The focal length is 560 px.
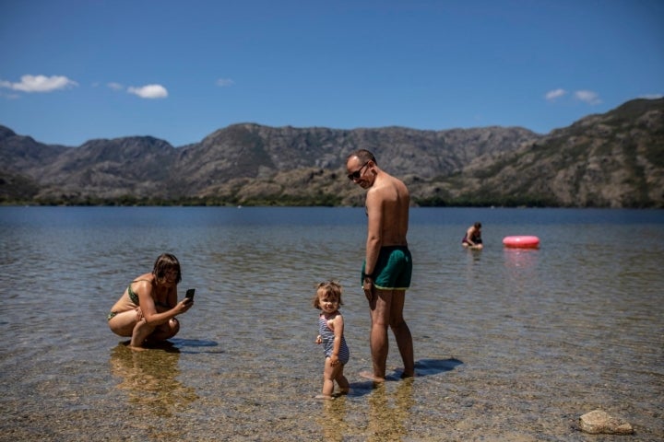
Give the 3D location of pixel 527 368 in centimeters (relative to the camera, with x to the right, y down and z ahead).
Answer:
(359, 271, 1018)

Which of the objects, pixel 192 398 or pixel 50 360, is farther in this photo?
pixel 50 360

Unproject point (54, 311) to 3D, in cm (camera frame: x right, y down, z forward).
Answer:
(-760, 249, 1524)

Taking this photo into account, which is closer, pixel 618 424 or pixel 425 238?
pixel 618 424

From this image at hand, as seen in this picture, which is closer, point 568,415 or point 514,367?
point 568,415

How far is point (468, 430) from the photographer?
7207mm

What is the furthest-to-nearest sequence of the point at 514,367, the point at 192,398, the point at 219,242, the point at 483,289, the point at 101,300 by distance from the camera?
the point at 219,242, the point at 483,289, the point at 101,300, the point at 514,367, the point at 192,398

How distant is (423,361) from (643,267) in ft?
73.5

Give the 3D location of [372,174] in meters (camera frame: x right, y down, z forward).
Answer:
(0.64, -0.74, 8.88)

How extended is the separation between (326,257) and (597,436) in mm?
26990

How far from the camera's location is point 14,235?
5556cm

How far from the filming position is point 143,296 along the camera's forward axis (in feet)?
35.4

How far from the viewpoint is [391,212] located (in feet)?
28.5

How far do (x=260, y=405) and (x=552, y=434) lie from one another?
3.98 metres

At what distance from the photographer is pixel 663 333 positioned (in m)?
13.1

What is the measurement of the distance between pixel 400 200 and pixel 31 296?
14235 mm

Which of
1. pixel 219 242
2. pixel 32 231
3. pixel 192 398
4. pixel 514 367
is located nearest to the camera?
pixel 192 398

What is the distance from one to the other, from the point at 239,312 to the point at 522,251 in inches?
1070

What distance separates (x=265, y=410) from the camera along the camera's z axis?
7.88 m

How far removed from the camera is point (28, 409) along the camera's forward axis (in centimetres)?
777

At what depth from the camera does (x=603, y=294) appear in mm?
19312

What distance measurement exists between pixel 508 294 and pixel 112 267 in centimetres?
1863

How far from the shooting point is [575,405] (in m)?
8.20
